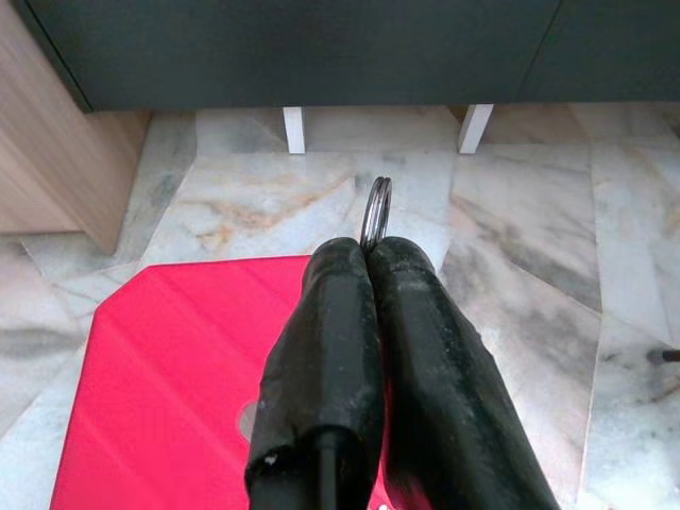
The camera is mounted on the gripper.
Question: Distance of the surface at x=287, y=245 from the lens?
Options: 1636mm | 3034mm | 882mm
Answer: 882mm

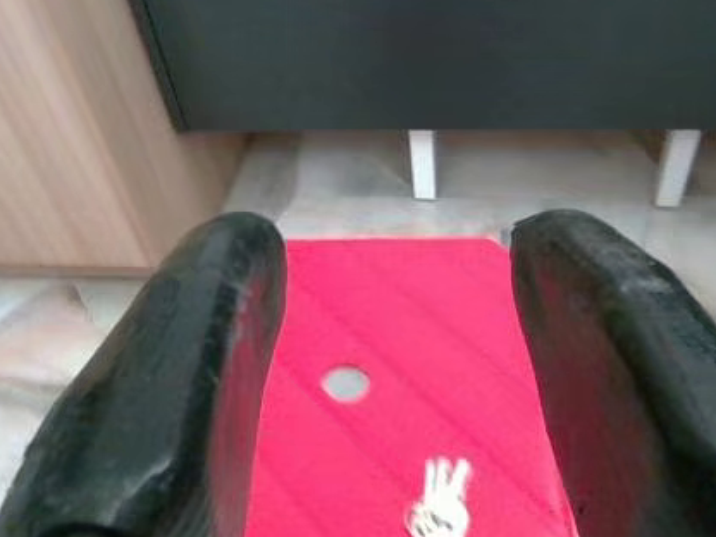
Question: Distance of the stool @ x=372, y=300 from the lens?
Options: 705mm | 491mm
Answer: 491mm

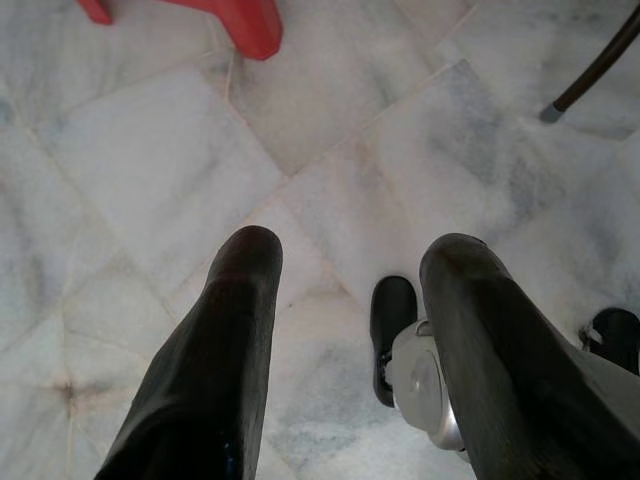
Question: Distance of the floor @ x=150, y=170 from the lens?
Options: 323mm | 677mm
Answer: 677mm

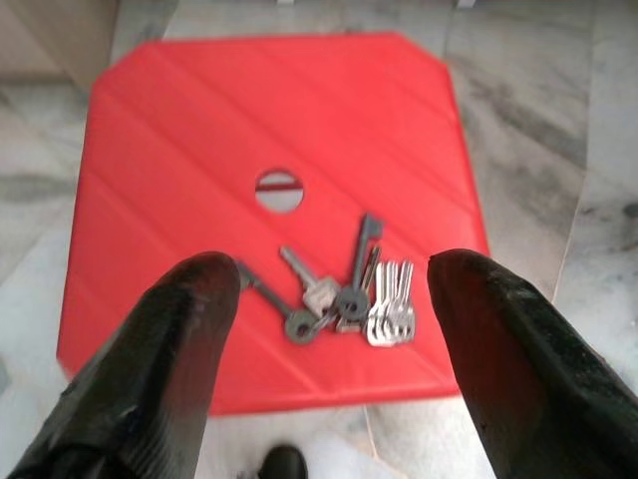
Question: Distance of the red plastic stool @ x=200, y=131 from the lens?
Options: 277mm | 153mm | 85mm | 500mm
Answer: 277mm

